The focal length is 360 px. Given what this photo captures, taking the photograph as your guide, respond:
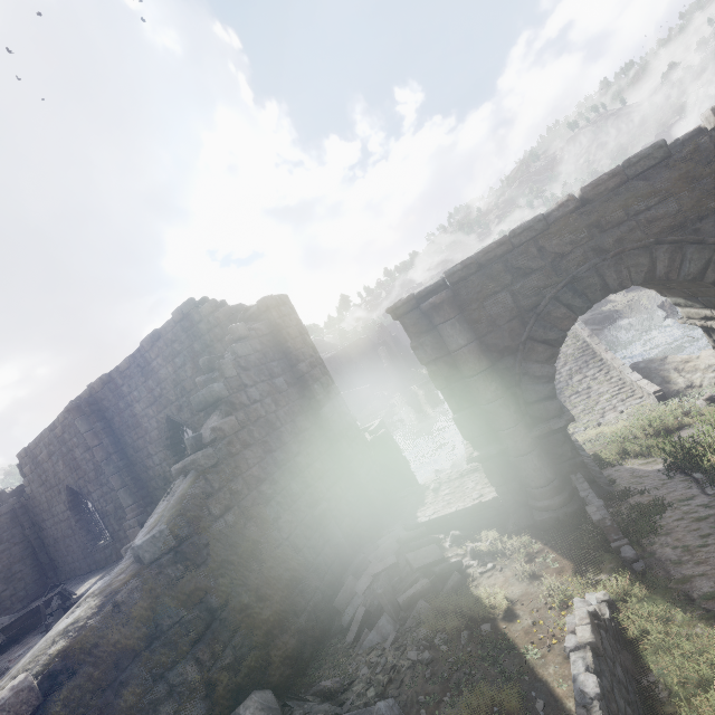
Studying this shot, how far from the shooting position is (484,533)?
784 cm

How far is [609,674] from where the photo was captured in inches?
129

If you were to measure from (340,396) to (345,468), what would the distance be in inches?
87.8

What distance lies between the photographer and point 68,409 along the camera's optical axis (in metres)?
14.2

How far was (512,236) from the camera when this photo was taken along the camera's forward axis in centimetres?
698

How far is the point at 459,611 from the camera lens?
19.9 ft

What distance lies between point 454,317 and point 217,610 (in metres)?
6.72

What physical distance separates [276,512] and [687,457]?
8.27 meters

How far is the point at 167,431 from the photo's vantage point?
1336 cm

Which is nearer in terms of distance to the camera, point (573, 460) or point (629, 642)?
point (629, 642)

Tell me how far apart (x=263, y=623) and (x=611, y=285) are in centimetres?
878

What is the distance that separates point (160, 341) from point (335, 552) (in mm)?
9164

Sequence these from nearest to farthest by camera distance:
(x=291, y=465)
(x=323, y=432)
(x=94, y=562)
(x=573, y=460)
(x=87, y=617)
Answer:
(x=87, y=617)
(x=573, y=460)
(x=291, y=465)
(x=323, y=432)
(x=94, y=562)

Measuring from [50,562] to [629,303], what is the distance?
43.2m

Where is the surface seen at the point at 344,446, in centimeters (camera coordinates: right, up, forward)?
(-37, -257, 1035)

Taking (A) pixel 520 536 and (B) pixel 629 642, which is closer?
(B) pixel 629 642

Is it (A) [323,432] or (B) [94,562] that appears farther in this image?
(B) [94,562]

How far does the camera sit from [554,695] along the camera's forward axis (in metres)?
4.09

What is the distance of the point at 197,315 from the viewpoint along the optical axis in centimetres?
1167

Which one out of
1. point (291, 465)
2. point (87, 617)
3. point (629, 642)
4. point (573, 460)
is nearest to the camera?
point (629, 642)

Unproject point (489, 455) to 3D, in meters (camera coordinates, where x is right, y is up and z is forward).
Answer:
(2.81, -2.07, 7.58)

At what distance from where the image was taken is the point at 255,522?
7191mm

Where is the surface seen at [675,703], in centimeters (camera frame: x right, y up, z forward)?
(282, -307, 317)
